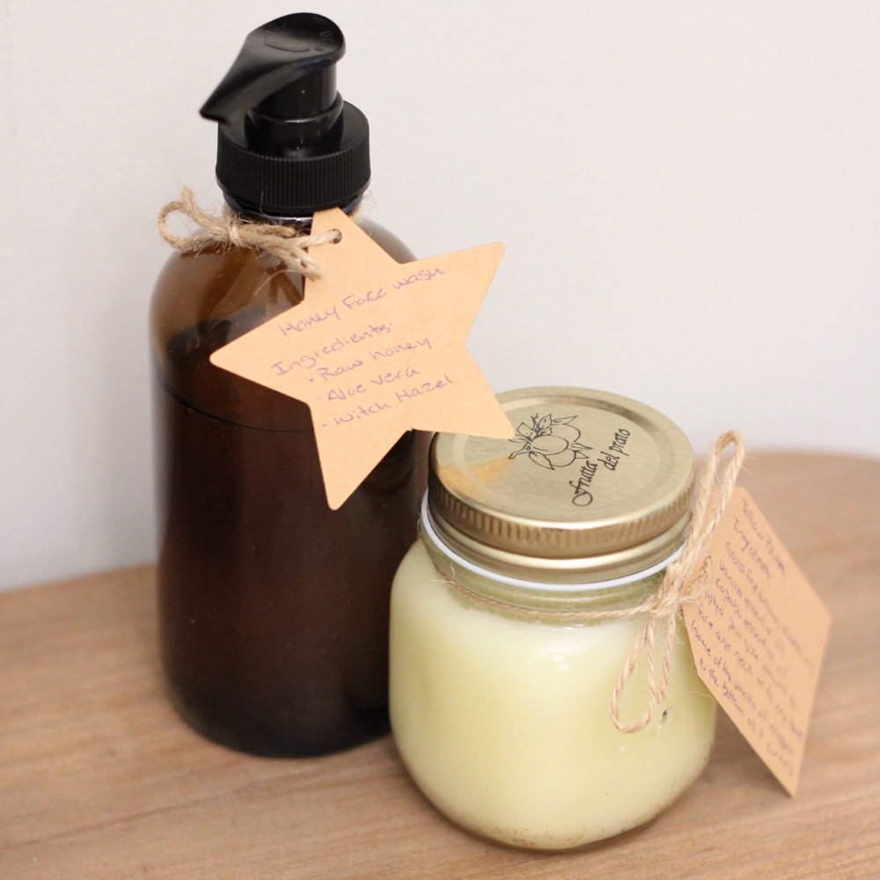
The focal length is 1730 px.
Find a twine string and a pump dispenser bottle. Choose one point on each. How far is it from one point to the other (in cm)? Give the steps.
Twine string: pixel (667, 592), depth: about 41.8 cm
Pump dispenser bottle: pixel (256, 441), depth: about 43.5 cm
Difference across the image: about 10.8 cm
Depth difference = 43.5 - 41.8 = 1.7 cm
Straight-line distance = sqrt(difference across the image^2 + depth difference^2) = sqrt(10.8^2 + 1.7^2) = 10.9 cm
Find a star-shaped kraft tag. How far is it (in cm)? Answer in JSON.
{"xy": [377, 351], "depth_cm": 42.1}
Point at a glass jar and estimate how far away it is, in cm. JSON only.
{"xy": [534, 631], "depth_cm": 41.9}
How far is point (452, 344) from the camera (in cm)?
42.6
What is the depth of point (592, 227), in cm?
56.2
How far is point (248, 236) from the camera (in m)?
0.417
